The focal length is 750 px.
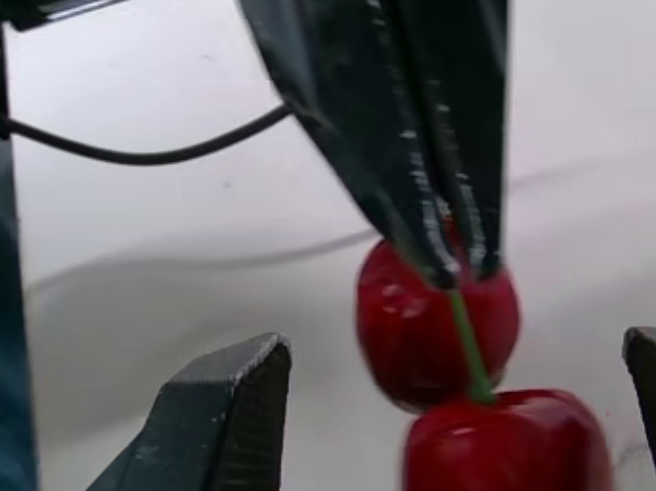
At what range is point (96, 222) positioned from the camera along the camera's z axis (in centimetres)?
36.4

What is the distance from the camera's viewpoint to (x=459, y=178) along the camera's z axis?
2.77 inches

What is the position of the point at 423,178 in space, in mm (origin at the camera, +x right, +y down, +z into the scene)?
(9, -6, 72)

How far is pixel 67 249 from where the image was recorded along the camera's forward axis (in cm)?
35.8

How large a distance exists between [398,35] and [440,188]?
1.7 centimetres

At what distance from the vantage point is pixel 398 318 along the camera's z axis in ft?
0.321

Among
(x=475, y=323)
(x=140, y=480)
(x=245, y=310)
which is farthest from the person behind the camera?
(x=245, y=310)

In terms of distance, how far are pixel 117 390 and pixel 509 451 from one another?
24.2cm

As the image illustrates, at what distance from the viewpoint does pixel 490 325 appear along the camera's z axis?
9.6cm

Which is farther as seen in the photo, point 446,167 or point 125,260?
point 125,260

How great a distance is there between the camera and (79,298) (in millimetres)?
336

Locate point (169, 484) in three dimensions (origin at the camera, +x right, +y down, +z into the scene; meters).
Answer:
(-0.014, 0.021, 0.065)

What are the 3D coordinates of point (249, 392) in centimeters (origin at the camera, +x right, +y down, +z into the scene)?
(-0.9, 1.8, 9.1)

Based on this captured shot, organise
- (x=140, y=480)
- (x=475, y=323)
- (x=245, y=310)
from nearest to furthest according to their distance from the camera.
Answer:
(x=140, y=480) < (x=475, y=323) < (x=245, y=310)

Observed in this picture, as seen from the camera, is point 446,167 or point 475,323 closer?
point 446,167

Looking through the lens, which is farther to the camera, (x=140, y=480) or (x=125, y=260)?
(x=125, y=260)

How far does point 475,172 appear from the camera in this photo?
0.070 meters

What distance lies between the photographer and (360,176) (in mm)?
75

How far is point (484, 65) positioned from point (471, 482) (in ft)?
0.150

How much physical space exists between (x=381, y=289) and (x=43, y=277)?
0.928ft

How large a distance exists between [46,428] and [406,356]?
239mm

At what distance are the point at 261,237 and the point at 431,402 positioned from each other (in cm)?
23.8

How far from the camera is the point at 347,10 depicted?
79mm
